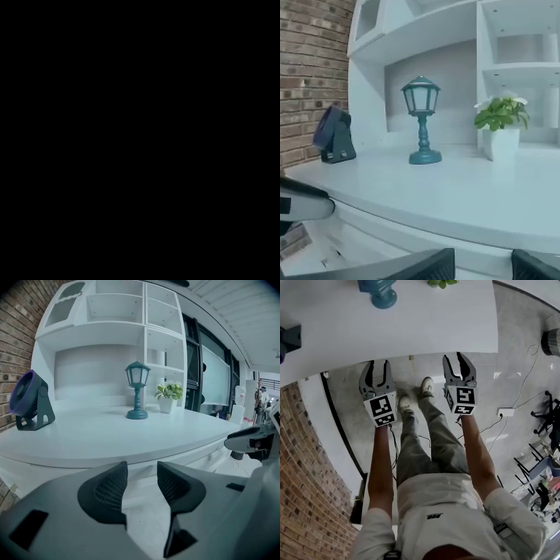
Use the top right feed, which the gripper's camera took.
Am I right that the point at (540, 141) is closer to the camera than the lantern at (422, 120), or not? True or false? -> false
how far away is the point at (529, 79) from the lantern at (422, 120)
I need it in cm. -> approx 39.6 centimeters
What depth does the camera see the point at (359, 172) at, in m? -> 0.324 meters, roughly.
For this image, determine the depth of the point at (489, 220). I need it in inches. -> The camera is 3.7 inches from the point at (489, 220).
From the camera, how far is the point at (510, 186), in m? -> The point at (510, 186) sits about 0.149 meters away.
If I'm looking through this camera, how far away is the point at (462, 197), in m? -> About 0.142 meters.
